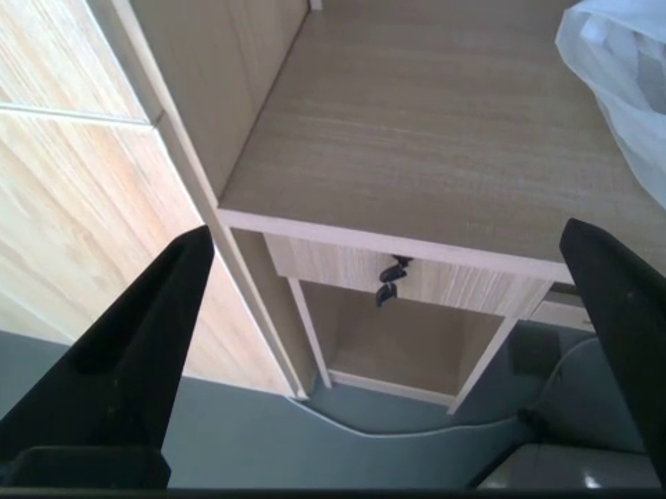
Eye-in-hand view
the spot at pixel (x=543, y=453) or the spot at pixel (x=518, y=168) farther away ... the spot at pixel (x=543, y=453)
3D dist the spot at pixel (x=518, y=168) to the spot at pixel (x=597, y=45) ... 7.0 inches
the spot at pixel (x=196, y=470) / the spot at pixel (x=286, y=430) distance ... 7.7 inches
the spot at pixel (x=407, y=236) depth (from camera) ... 14.7 inches
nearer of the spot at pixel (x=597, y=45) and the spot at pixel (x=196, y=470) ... the spot at pixel (x=597, y=45)
